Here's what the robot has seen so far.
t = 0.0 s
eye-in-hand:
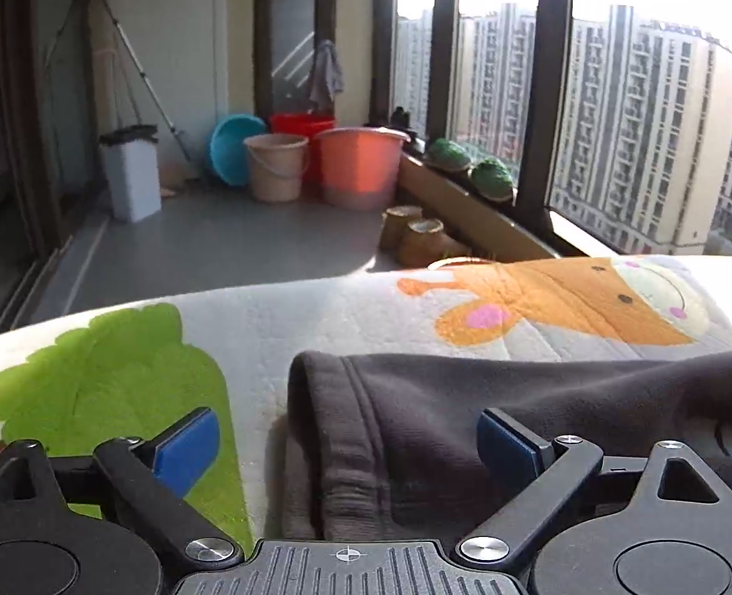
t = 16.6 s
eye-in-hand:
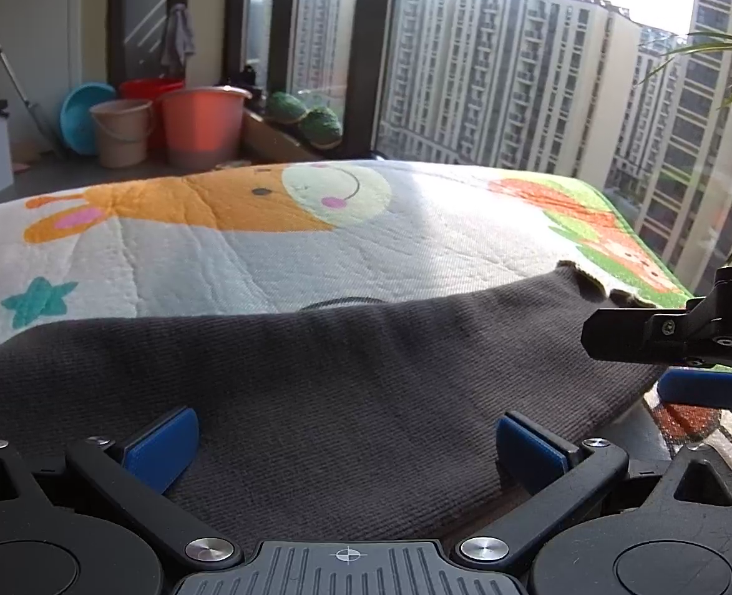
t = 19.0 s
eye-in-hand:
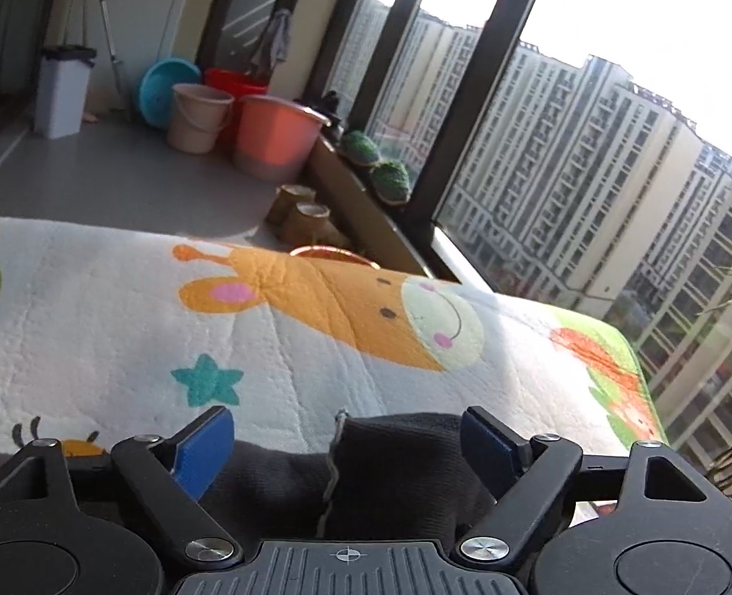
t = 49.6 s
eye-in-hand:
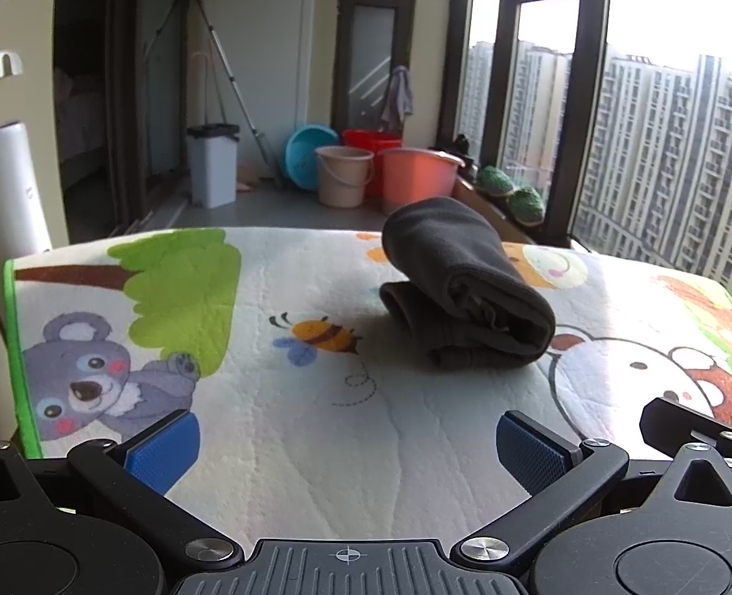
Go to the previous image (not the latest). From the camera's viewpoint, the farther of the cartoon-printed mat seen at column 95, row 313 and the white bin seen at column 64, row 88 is the white bin.
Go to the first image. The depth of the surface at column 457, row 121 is 181 centimetres.
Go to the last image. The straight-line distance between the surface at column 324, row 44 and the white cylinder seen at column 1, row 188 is 226 centimetres.
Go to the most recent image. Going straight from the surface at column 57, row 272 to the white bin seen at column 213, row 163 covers 182 centimetres.
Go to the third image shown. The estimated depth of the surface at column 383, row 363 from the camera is 35 centimetres.
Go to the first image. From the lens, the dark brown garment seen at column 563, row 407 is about 19 centimetres away.
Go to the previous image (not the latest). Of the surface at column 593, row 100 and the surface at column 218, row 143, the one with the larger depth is the surface at column 218, row 143.
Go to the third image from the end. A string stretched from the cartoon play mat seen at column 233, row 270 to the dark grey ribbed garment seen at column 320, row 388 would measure 11 centimetres.
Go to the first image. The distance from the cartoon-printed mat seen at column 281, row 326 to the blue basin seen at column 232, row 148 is 202 centimetres.
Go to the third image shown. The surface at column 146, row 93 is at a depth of 187 centimetres.
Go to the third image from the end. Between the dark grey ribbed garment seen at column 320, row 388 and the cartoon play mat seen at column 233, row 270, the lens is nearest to the dark grey ribbed garment.
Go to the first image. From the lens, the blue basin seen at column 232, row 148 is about 208 centimetres away.
